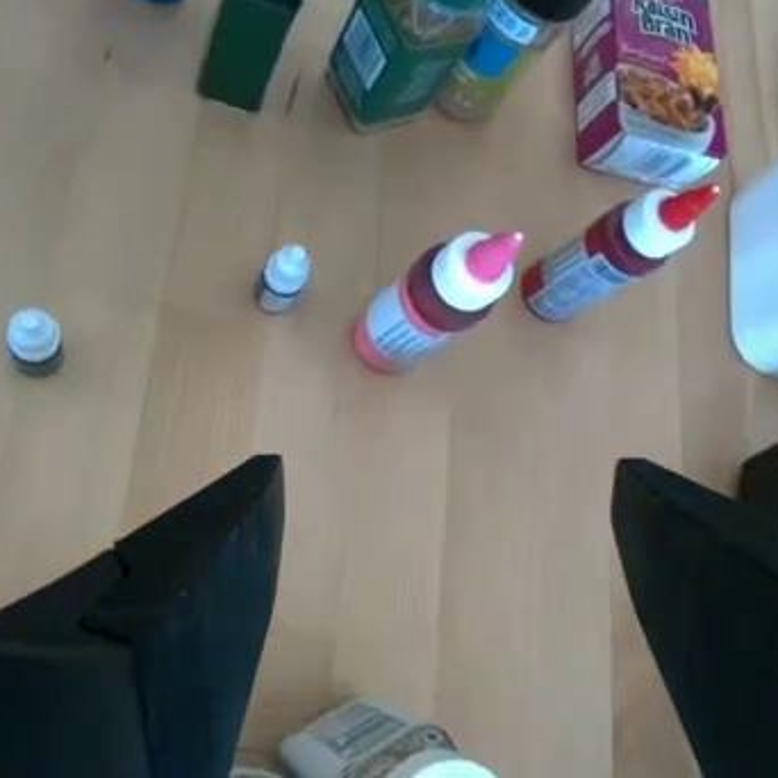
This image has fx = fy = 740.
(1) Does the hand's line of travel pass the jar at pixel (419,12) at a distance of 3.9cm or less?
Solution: no
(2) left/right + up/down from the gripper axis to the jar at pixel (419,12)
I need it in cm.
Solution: right by 0.2cm and up by 8.5cm
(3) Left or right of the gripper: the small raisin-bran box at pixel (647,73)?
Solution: right
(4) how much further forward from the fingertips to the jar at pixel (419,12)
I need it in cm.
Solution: 24.1cm
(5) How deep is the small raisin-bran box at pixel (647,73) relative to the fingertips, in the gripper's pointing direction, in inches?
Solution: 13.7in
